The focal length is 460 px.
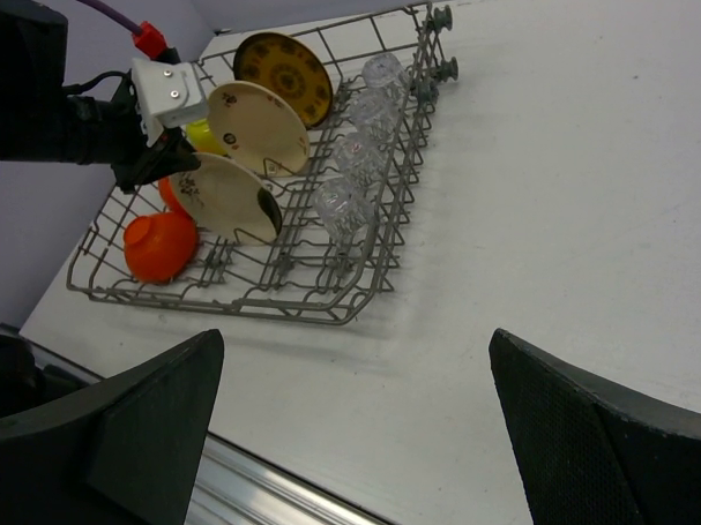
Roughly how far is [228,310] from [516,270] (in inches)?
13.56

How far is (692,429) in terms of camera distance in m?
0.068

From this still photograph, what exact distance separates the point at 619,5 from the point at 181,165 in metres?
0.558

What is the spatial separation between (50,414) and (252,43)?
2.060ft

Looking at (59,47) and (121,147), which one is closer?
(59,47)

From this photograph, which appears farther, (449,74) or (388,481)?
(449,74)

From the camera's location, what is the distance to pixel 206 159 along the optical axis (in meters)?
0.522

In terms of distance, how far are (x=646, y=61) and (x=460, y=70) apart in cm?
21.7

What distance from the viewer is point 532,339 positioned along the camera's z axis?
1.321 feet

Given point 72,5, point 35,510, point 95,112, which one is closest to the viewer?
point 35,510

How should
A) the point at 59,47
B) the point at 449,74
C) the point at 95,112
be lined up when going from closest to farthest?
the point at 59,47, the point at 95,112, the point at 449,74

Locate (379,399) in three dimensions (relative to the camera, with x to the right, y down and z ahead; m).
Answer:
(0.028, 0.132, 0.435)

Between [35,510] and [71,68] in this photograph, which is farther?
[71,68]

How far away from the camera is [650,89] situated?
47.5 centimetres

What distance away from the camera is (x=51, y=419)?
0.076 meters

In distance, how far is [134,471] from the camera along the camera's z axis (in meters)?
0.091

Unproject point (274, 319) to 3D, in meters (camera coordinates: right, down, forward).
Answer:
(-0.090, 0.067, 0.536)

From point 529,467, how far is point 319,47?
80.0cm

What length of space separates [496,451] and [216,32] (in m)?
1.027

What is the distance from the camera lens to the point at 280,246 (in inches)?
23.02

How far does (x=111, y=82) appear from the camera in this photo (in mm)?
836

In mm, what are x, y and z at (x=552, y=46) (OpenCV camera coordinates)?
(253, -270, 563)

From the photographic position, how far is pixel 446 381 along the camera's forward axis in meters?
0.417
